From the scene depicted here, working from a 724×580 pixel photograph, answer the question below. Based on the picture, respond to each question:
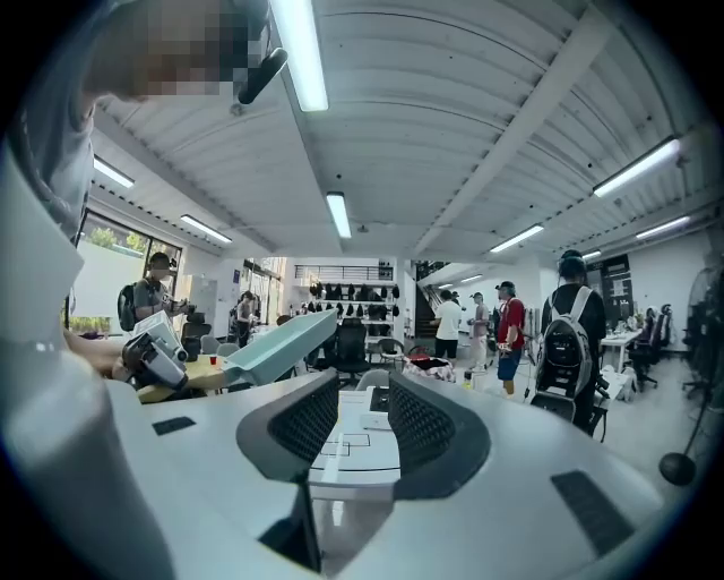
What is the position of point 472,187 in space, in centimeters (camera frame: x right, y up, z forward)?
(136.8, 127.5, 178.2)

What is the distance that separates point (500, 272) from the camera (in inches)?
185.49

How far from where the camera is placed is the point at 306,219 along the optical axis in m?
2.975

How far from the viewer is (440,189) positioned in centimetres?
209.9

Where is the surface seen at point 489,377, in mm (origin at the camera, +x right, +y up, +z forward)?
(2369, -1708, 2611)

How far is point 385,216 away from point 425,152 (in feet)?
4.784

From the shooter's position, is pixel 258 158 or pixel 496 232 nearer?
pixel 258 158

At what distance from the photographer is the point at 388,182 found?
2067 millimetres

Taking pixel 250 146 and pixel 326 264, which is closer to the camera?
pixel 250 146

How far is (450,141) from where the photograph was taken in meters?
1.317

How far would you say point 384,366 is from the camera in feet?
11.419

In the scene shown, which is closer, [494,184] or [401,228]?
[494,184]

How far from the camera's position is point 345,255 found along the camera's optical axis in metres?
4.419

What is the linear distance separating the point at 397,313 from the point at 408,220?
194.5cm

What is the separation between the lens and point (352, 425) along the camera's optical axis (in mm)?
595

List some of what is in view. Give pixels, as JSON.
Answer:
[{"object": "pan", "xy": [272, 346]}]

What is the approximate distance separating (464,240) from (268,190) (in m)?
4.069

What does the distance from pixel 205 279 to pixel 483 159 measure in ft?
19.785
